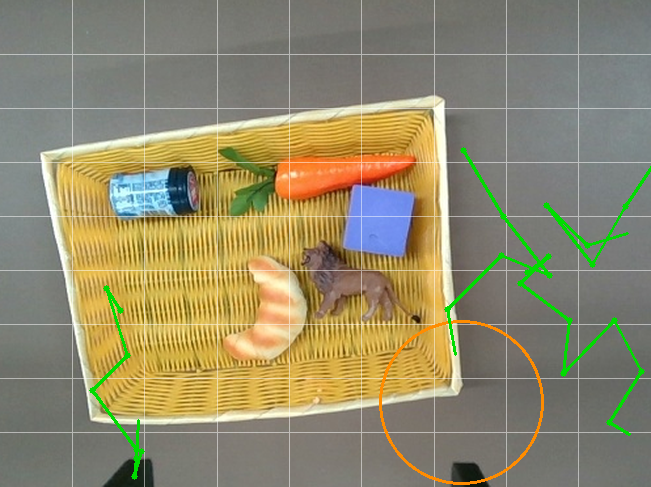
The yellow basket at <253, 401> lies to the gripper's left.
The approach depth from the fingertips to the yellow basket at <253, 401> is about 36 cm.
